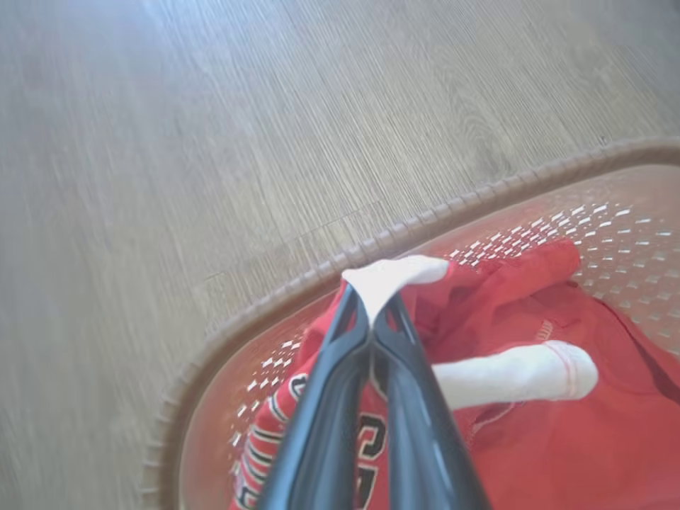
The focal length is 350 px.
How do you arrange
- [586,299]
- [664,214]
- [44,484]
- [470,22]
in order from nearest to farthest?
[664,214] → [586,299] → [44,484] → [470,22]

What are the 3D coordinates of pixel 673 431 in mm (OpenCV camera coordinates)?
(187, 101, 170)

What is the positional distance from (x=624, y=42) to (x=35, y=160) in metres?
0.60

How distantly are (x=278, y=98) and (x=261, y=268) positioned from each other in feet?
0.54

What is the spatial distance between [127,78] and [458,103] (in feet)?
1.09

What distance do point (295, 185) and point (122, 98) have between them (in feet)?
0.66

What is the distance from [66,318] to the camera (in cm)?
32.0

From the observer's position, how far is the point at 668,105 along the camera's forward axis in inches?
11.43

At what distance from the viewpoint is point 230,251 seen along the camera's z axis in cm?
31.4

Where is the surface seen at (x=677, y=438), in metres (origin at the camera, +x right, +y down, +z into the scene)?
(0.188, 0.104, 0.168)

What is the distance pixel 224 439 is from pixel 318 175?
0.729ft

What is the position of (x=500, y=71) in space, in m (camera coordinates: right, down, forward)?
(0.157, -0.181, 0.318)

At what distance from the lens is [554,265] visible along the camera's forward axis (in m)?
0.19

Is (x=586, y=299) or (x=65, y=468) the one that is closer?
(x=586, y=299)

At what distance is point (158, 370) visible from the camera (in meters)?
0.30

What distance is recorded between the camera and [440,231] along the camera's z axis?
143mm

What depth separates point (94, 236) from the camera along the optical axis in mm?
333

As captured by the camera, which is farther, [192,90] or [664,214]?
[192,90]

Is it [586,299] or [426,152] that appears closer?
[586,299]

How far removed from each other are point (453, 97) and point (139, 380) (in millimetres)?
371

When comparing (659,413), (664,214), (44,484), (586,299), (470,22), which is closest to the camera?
(664,214)

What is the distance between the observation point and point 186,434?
142 mm

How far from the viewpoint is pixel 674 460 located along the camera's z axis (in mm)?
164
